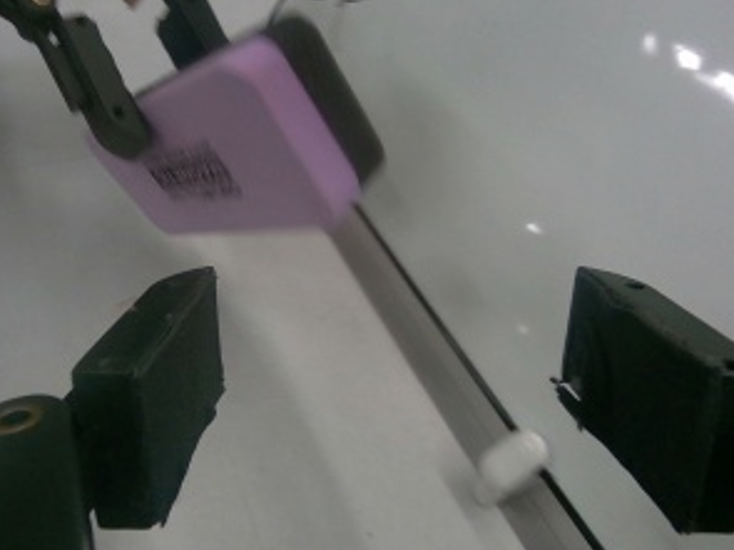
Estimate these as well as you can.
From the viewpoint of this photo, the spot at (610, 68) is nineteen centimetres away.
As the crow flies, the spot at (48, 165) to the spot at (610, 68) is twenty-eight centimetres.
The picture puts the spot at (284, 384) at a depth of twenty-one centimetres.
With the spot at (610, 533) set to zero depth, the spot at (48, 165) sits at thirteen centimetres.
